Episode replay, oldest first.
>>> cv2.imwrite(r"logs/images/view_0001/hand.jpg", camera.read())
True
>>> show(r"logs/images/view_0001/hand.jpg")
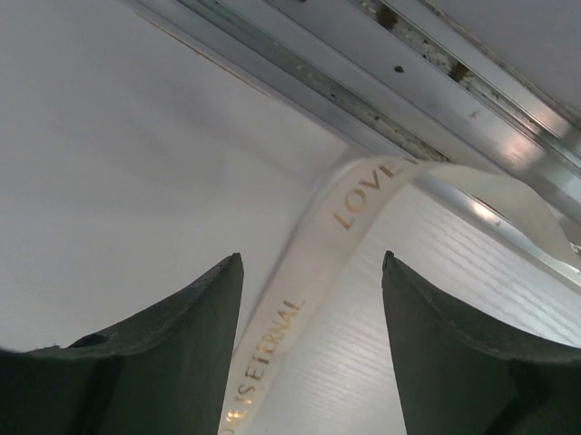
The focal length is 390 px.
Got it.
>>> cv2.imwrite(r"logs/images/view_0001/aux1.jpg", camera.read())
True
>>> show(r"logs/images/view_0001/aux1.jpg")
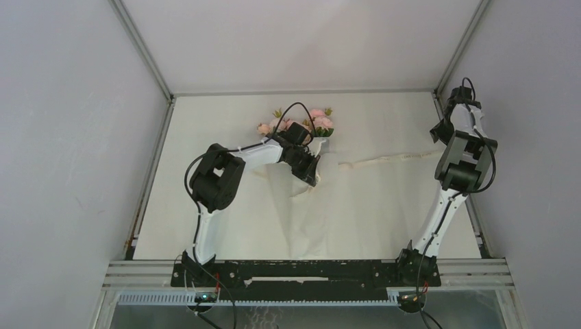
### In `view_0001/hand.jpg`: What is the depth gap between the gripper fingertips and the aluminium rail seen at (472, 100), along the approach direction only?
60 millimetres in the pointing direction.

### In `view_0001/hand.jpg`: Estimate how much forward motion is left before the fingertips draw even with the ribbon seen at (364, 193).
About 38 millimetres.

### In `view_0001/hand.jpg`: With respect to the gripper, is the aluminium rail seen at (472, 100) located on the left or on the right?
I'm going with right.

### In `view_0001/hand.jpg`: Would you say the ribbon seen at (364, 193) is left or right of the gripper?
Pretty sure it's right.

